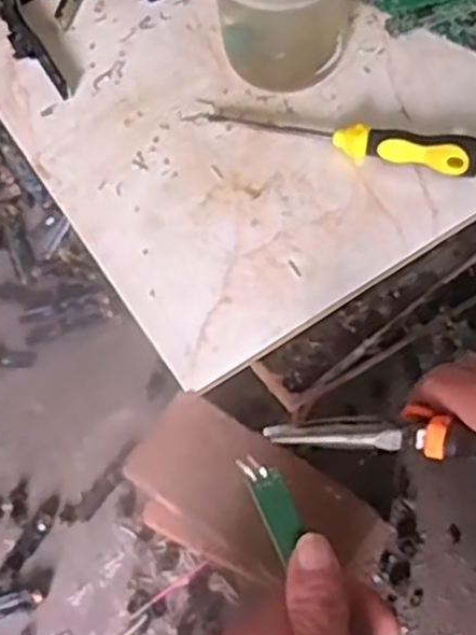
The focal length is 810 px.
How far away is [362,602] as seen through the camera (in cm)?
33.1

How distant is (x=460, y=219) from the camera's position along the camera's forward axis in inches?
17.40

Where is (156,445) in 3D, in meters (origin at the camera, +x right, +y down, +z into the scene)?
(-0.075, 0.118, 0.761)

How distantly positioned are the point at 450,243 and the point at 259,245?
105mm

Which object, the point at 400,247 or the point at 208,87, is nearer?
the point at 400,247

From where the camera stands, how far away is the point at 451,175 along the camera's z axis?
44.3cm

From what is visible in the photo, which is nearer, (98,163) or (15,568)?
(98,163)

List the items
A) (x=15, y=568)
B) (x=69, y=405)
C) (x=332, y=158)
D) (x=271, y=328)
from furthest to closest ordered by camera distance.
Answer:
(x=69, y=405) → (x=15, y=568) → (x=332, y=158) → (x=271, y=328)

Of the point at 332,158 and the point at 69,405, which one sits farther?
the point at 69,405

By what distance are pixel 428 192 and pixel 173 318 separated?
0.157 m

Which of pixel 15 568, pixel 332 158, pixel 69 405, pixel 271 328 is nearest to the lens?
pixel 271 328

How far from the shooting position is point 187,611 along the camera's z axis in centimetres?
77.3

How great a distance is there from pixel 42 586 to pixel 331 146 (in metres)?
0.539

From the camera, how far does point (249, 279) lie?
43.0 centimetres

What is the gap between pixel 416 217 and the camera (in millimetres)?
440

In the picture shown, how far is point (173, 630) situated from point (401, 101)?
53.3 centimetres

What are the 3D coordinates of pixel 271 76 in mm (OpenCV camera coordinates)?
(20, -141, 476)

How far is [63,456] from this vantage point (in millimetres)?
851

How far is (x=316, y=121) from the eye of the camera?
0.475 m

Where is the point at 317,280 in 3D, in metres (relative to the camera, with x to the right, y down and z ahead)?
(0.042, -0.020, 0.426)

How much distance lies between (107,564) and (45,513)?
79 millimetres

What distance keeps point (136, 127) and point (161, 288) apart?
0.110 m

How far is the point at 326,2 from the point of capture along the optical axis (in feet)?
1.453
